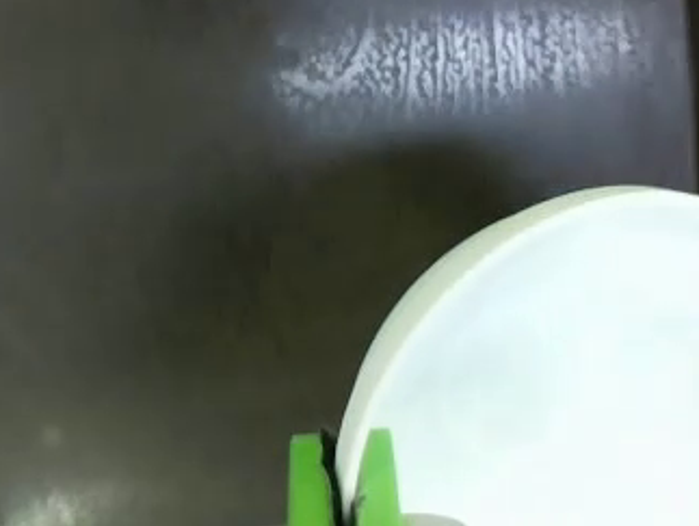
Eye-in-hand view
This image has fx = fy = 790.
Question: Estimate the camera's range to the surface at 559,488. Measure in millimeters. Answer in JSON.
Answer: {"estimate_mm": 162}

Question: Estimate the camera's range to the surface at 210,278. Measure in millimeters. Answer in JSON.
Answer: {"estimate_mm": 227}

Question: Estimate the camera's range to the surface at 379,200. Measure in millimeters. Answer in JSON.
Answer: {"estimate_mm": 225}

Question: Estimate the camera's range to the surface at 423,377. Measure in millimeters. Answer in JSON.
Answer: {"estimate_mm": 147}

